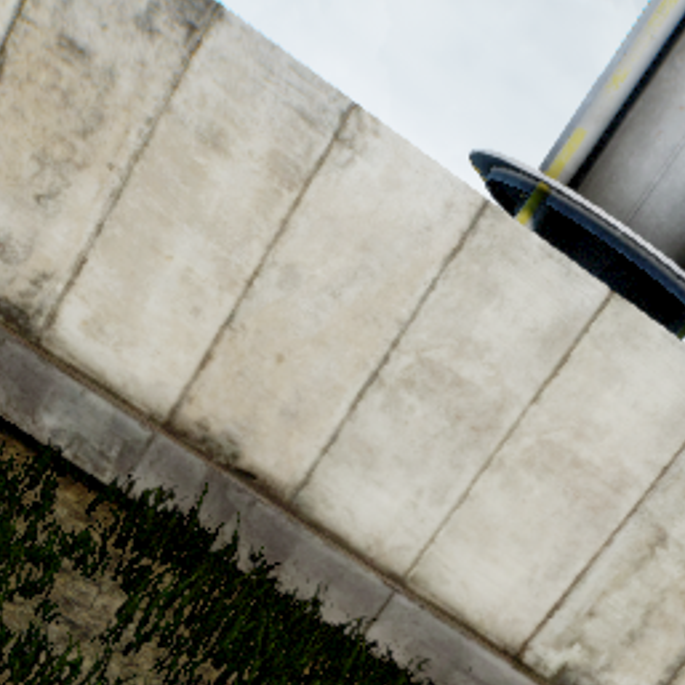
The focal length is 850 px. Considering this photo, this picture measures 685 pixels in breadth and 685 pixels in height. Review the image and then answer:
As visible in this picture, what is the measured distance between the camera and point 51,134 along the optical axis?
23.7ft

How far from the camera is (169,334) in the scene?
23.7 ft

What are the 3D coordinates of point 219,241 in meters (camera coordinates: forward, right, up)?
(7.13, -0.96, 0.72)

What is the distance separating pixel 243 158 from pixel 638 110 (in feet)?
26.0

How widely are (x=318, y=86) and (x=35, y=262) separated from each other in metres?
2.62

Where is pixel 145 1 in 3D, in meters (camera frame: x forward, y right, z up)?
(7.09, -1.43, 2.39)

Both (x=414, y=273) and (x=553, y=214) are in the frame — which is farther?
(x=553, y=214)

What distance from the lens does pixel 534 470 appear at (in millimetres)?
6977

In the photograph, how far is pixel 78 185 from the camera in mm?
7212

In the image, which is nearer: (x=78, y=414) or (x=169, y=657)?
(x=169, y=657)

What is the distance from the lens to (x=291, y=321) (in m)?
7.11

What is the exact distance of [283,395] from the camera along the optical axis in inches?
281

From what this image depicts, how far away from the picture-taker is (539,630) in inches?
277

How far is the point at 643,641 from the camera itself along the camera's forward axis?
6.96 m

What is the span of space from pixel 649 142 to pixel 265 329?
7.99 m

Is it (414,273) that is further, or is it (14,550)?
(414,273)

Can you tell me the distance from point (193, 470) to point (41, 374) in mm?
1462

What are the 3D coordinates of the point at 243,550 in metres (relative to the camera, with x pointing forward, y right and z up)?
(7.21, -0.85, -1.81)

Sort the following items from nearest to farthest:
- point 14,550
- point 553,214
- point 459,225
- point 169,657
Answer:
point 169,657, point 14,550, point 459,225, point 553,214

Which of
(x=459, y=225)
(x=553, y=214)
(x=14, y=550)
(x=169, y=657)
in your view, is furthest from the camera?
(x=553, y=214)

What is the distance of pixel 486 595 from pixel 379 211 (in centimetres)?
327

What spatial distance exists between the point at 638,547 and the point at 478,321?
2332 millimetres

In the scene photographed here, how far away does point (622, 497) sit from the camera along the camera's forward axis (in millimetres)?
6918
